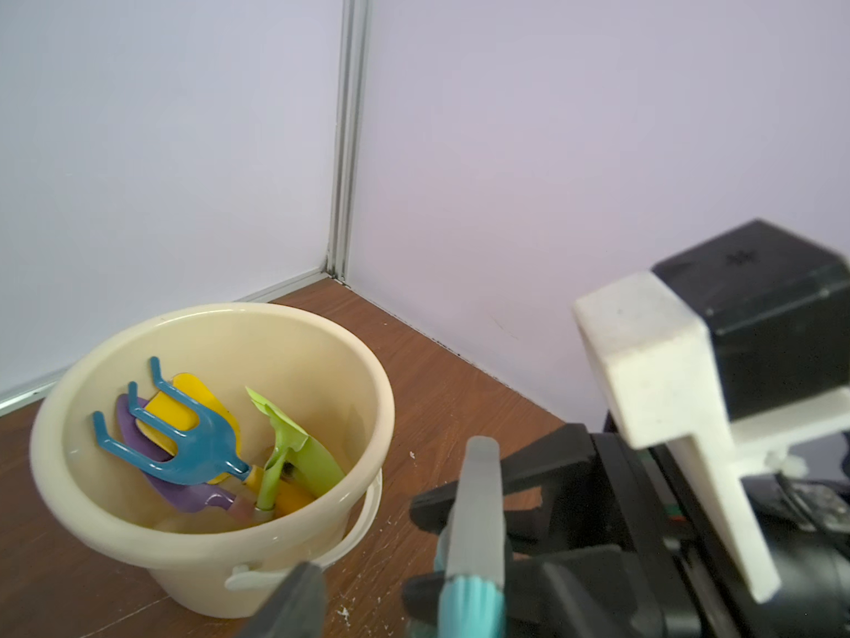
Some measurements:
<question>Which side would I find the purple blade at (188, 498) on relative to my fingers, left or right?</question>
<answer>left</answer>
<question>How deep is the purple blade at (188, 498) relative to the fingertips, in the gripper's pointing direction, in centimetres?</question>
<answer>approximately 14.8 cm</answer>
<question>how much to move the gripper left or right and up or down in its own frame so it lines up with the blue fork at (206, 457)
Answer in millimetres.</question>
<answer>174 mm left; 112 mm down</answer>
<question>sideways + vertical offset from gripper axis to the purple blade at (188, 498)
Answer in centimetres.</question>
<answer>18.2 cm left; 13.2 cm down</answer>
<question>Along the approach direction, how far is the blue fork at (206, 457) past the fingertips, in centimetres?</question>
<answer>approximately 16.8 cm</answer>
